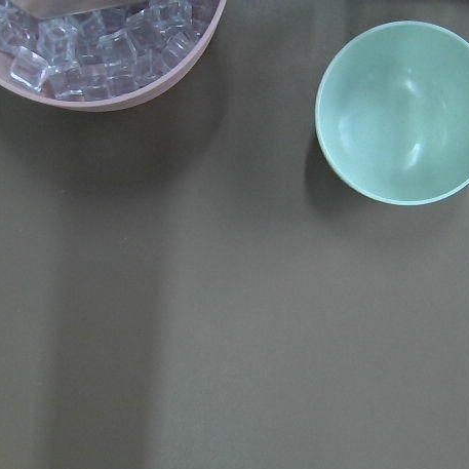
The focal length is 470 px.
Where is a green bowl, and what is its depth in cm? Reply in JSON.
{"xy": [407, 102], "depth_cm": 39.6}
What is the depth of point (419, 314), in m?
0.405
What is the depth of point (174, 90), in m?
0.407
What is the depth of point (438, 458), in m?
0.404
